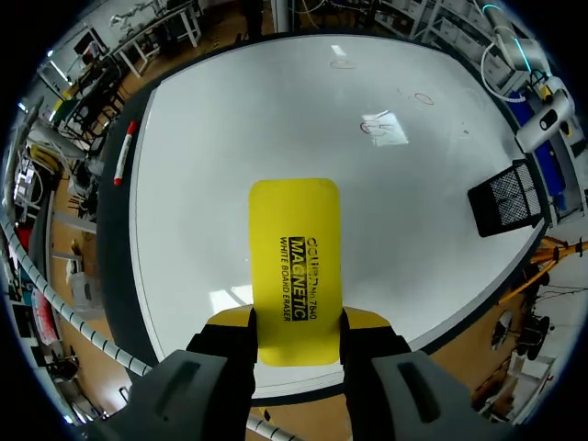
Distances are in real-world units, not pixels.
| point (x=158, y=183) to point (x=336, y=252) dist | 0.252 meters |
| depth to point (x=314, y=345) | 0.086 meters |
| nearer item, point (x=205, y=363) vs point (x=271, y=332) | point (x=205, y=363) |
